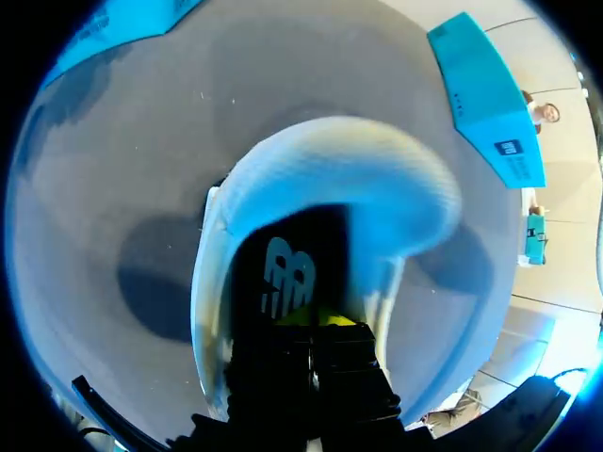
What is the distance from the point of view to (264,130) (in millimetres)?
130

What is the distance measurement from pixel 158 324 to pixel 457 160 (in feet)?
1.297

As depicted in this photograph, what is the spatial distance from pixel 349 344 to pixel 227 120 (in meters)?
0.158

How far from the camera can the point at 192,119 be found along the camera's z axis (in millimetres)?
109

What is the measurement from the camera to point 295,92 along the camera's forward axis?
13.6cm

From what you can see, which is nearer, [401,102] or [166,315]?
[166,315]

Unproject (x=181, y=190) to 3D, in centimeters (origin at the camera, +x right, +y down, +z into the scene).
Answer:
(-9.2, -2.8, 11.2)

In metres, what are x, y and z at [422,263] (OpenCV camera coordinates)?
(0.120, 0.035, 0.197)

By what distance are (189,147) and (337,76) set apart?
149mm

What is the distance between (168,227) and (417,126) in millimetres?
267

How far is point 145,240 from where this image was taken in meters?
0.103

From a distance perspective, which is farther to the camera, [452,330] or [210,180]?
[452,330]

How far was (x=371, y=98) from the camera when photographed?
0.538ft

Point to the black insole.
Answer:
[283,275]

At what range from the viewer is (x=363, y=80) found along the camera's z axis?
16.0cm

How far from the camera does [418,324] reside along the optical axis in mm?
206

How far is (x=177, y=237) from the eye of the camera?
0.113 meters

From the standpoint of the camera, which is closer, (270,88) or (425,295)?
(270,88)
